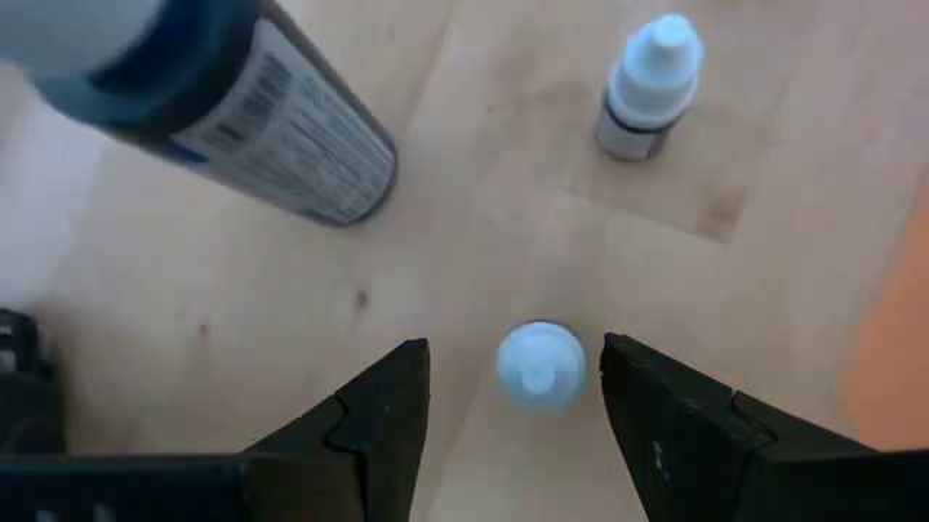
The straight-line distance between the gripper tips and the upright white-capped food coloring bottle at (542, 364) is 2 centimeters.
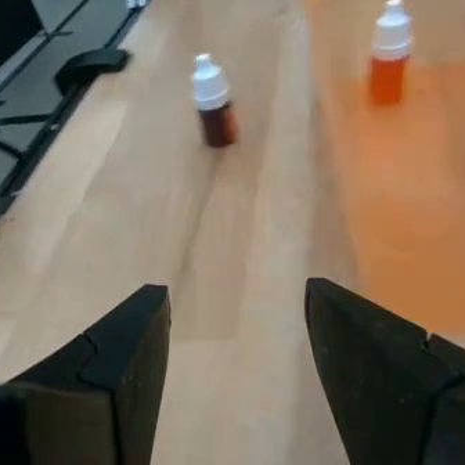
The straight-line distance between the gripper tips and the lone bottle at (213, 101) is 14 centimeters.
